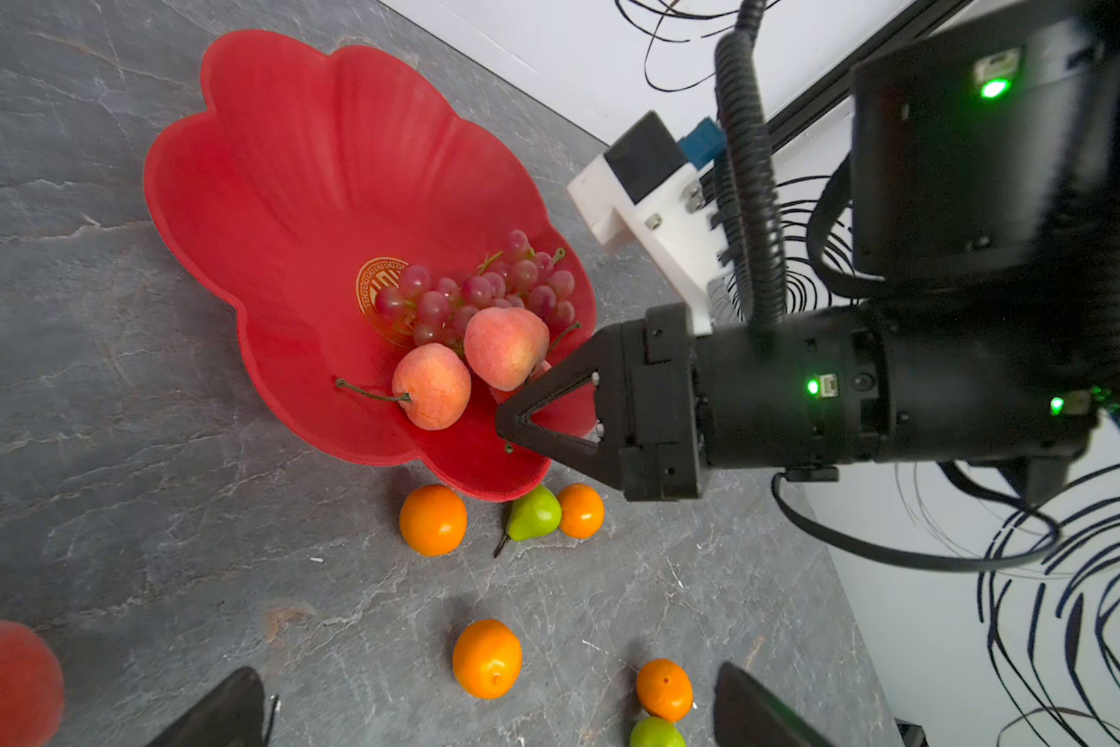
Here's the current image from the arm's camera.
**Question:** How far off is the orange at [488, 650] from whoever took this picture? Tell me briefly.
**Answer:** The scene depth at the orange at [488, 650] is 21.2 cm.

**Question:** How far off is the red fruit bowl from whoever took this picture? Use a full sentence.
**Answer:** The scene depth at the red fruit bowl is 27.1 cm.

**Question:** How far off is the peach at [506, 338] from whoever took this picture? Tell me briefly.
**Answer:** The scene depth at the peach at [506, 338] is 22.9 cm.

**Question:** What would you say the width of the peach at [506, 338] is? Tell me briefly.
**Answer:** The width of the peach at [506, 338] is 3.9 cm.

